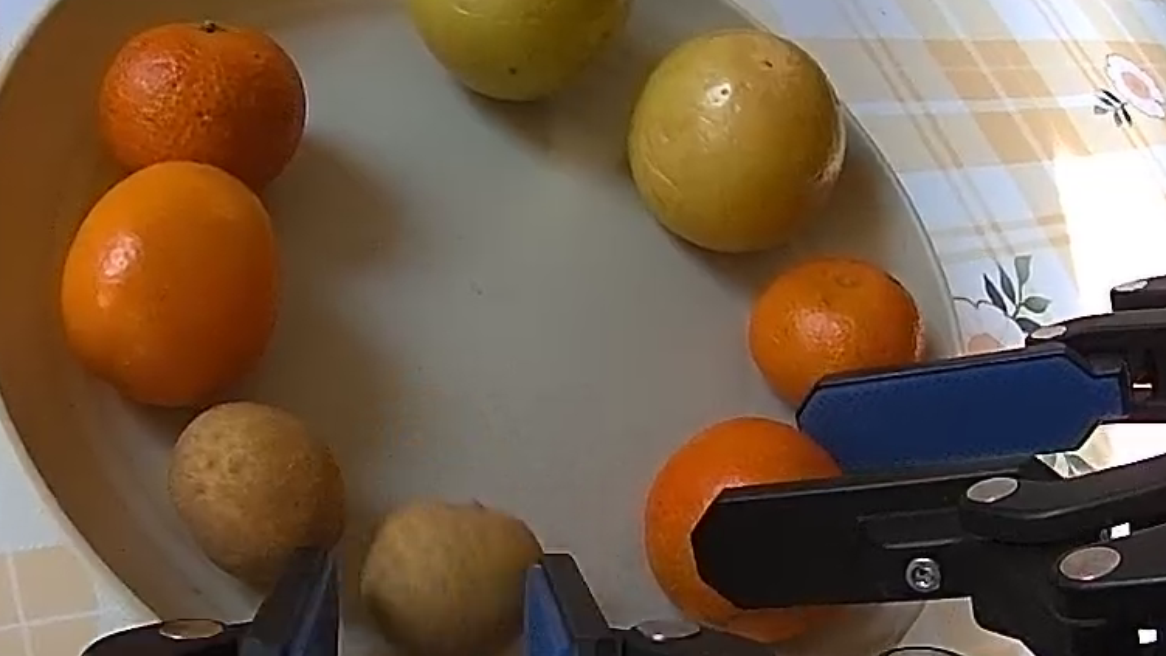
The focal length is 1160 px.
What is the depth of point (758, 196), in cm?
22.7
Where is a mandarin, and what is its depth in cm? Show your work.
Position in the image: (174, 272)
Edges: (169, 162), (169, 405)
Size in the image = 405 - 162 = 243 px
Real size ≈ 3.9 cm
Distance = focal length · real size / size in the image = 1160 · 3.9 / 243 = 18.6 cm
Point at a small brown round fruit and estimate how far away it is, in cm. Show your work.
Position in the image: (251, 475)
Edges: (189, 533), (321, 440)
Size in the image = √((321 - 189)² + (533 - 440)²) = 161 px
Real size ≈ 2.5 cm
Distance = focal length · real size / size in the image = 1160 · 2.5 / 161 = 18.0 cm
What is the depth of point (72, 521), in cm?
15.4
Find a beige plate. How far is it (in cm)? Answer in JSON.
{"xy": [492, 328], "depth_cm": 22.4}
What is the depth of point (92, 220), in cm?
17.8
